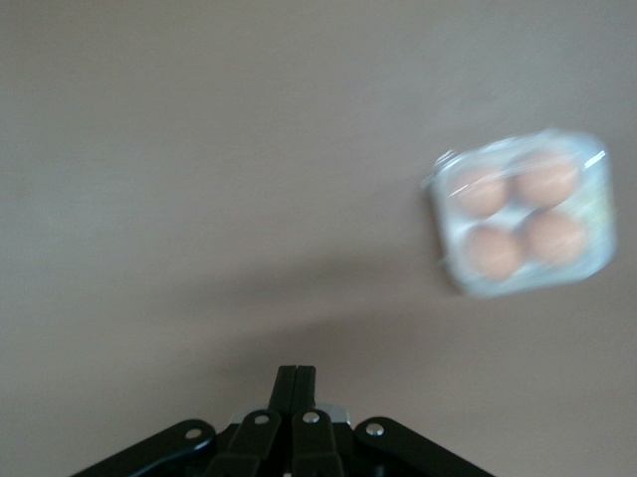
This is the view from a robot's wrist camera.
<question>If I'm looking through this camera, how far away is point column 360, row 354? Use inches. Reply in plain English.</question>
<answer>Point column 360, row 354 sits 13.7 inches from the camera.</answer>
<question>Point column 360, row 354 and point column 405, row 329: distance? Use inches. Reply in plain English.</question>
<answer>The direct distance between point column 360, row 354 and point column 405, row 329 works out to 1.8 inches.</answer>
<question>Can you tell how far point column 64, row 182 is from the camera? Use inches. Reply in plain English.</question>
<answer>The distance from the camera to point column 64, row 182 comes out to 14.4 inches.</answer>
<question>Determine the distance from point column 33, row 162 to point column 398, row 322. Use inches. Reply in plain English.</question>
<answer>Point column 33, row 162 and point column 398, row 322 sit about 14.8 inches from each other.</answer>
